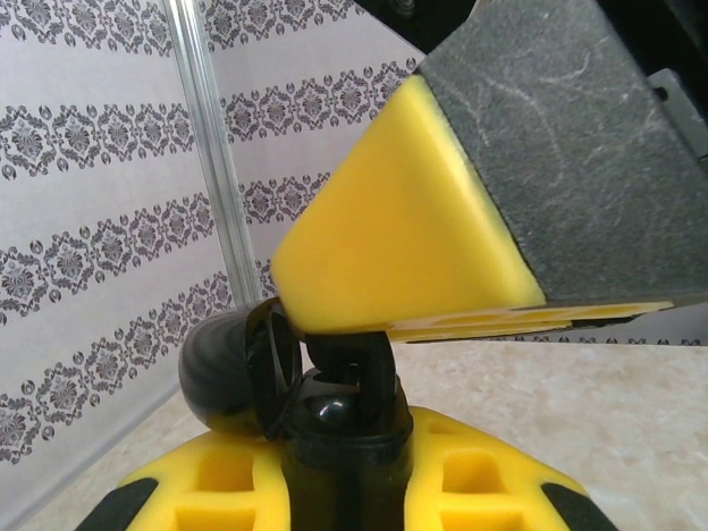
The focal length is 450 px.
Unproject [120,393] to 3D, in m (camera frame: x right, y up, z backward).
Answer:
(-0.291, -0.159, -0.545)

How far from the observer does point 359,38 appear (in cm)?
59.4

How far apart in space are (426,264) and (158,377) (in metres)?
0.63

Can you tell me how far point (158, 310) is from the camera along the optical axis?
2.003 feet

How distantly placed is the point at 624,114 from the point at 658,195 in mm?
12

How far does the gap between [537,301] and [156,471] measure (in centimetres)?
5.8

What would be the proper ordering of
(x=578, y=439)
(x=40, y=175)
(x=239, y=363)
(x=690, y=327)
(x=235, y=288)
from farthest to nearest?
(x=235, y=288) > (x=690, y=327) > (x=40, y=175) > (x=578, y=439) > (x=239, y=363)

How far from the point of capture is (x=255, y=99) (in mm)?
670

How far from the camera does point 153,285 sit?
1.988ft

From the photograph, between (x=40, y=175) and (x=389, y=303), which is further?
(x=40, y=175)

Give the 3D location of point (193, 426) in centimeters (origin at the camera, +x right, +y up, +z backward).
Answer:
(-18.6, -18.6, -50.8)

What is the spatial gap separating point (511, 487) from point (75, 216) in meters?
0.56

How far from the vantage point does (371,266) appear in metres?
0.07

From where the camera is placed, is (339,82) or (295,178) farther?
(295,178)

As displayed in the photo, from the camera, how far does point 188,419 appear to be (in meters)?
0.52

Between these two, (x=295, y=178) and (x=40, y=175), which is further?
(x=295, y=178)

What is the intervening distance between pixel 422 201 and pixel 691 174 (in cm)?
3.7

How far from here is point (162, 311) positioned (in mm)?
619

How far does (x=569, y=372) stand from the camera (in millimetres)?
504

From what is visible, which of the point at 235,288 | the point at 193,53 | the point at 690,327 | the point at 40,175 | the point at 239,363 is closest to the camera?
the point at 239,363

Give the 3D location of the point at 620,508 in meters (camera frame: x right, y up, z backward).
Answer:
(0.198, -0.181, -0.332)

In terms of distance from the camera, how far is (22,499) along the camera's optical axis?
0.43m

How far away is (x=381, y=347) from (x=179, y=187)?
65.4 cm
